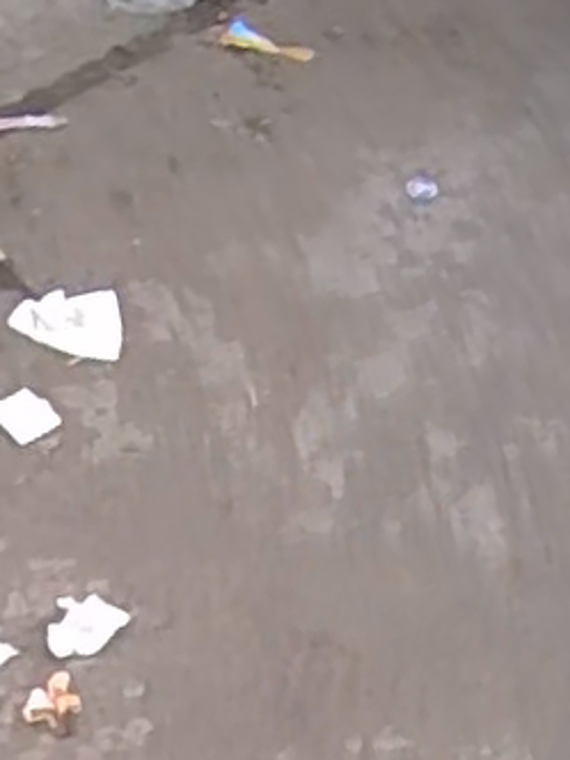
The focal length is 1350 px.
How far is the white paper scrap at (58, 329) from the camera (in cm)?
167.3
